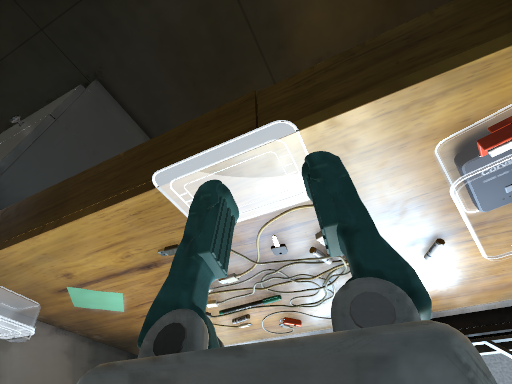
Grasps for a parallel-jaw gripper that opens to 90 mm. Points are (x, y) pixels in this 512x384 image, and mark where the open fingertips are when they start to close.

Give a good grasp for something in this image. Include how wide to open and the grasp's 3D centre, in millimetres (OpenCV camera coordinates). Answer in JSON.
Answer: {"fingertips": [[419, 262], [449, 231]], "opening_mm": 78, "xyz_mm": [254, 80, 388]}

